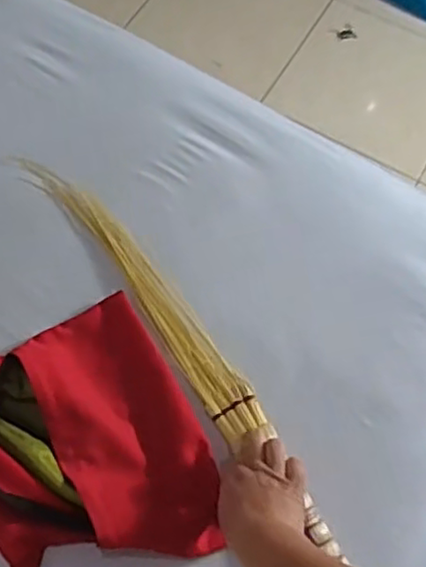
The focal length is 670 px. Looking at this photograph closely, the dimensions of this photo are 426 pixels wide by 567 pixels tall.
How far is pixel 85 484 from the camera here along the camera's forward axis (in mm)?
628

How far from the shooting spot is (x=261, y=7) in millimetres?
1679

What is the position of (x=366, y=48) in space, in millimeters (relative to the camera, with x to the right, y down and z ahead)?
(356, -561, 1674)

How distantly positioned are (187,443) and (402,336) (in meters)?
0.264

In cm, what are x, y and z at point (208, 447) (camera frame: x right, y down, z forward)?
(-0.7, 16.6, 68.2)

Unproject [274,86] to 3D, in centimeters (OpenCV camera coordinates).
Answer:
(14.0, -47.1, 165.3)

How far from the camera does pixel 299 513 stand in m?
0.595

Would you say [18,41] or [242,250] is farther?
[18,41]

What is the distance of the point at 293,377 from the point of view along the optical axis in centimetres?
75.2

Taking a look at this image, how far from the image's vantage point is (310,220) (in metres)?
0.795

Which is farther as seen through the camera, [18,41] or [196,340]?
[18,41]

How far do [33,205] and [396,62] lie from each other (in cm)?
118.4

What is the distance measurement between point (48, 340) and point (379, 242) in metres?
0.398

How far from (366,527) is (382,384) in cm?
14.6

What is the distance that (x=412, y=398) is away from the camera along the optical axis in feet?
2.423

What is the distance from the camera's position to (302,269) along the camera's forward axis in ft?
2.493

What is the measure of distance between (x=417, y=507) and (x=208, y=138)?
0.481 m

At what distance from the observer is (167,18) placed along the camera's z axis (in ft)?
5.272

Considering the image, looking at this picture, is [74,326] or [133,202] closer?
[74,326]

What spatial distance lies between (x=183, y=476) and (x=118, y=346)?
0.502 ft

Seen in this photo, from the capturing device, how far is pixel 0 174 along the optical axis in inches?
31.40
